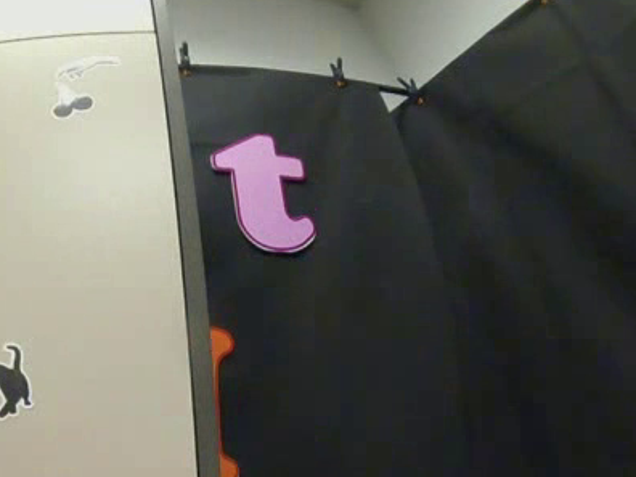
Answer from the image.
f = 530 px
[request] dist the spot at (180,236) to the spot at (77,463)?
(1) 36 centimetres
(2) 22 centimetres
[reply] 2
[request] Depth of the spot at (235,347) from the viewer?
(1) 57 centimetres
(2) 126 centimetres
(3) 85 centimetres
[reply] 3
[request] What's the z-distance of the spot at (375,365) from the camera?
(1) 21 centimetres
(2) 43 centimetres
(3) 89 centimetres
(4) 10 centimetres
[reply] 3
